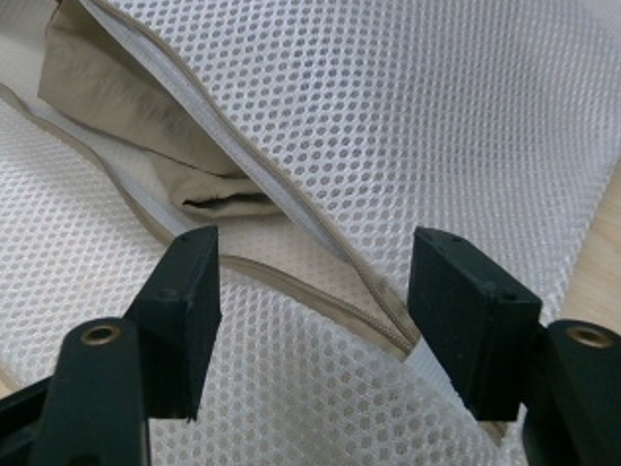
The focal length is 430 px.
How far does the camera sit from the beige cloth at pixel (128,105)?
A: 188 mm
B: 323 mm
A
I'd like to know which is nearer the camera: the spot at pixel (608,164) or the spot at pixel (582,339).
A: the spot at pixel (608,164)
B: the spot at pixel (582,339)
B
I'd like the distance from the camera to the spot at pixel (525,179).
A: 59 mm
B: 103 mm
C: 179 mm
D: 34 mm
C
